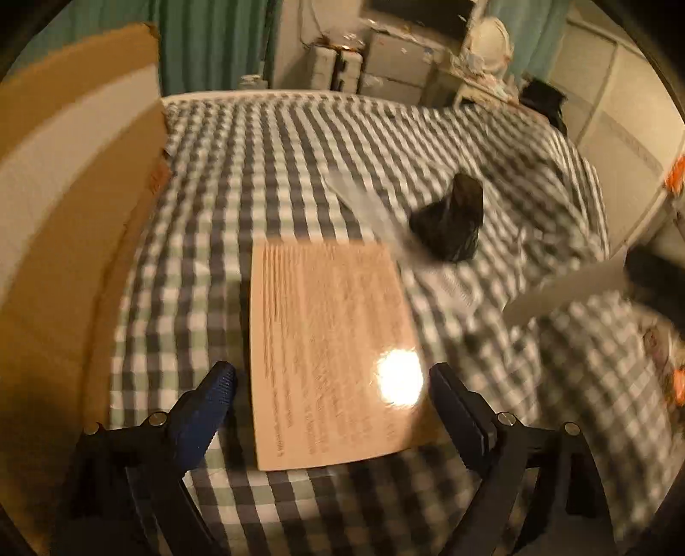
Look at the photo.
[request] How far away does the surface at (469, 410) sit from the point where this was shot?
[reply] Roughly 7.3 cm from the viewpoint.
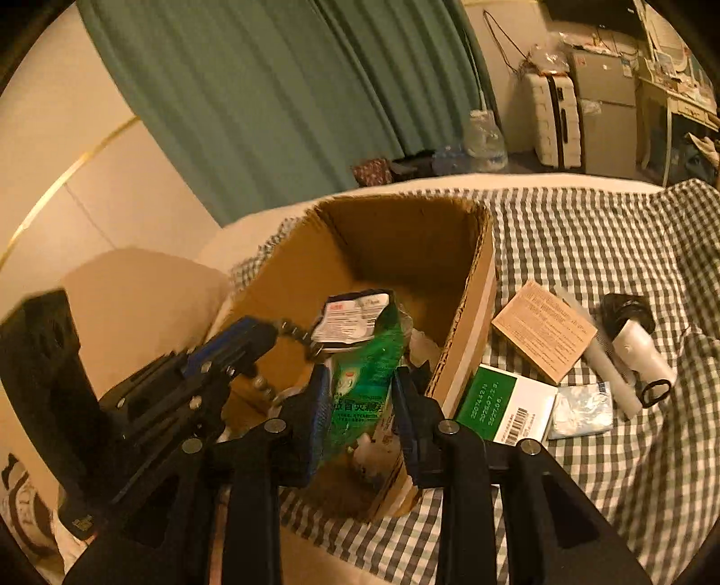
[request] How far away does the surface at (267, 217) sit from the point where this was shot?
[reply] Roughly 75.3 cm from the viewpoint.
